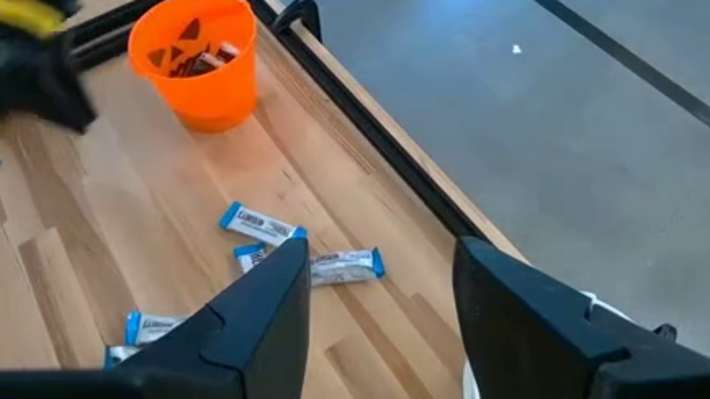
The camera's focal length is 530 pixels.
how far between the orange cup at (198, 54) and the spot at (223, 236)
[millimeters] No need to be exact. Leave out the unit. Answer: 249
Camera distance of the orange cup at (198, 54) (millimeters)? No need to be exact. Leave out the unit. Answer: 673
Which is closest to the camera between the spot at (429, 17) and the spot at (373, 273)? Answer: spot at (373, 273)
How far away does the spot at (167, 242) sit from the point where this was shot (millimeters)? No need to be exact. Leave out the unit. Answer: 589
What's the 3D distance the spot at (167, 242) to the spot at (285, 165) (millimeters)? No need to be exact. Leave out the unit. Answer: 161
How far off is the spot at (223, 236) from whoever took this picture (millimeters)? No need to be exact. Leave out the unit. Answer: 593
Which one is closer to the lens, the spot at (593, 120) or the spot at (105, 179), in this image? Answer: spot at (105, 179)
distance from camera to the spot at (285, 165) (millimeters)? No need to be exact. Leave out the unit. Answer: 639
